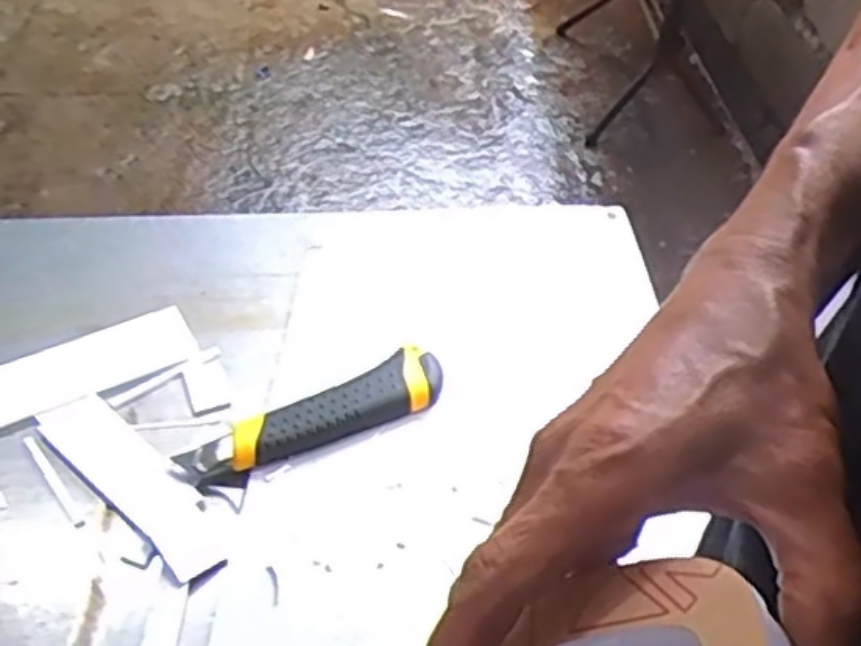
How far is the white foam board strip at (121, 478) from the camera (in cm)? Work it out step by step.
Edge pixels: (63, 405), (216, 564)
Actual size parallel to the image plane: about 12.7 cm
Size in pixels = sqrt((216 - 63)^2 + (564 - 405)^2) = 221 px
Focal length: about 920 px
Depth = focal length * actual size / size in pixels = 920 * 12.7 / 221 = 52.9 cm
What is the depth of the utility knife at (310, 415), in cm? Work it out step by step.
Edge pixels: (186, 480), (440, 366)
Actual size parallel to the image plane: about 16.4 cm
Size in pixels = sqrt((440 - 186)^2 + (480 - 366)^2) = 278 px
Depth = focal length * actual size / size in pixels = 920 * 16.4 / 278 = 54.3 cm
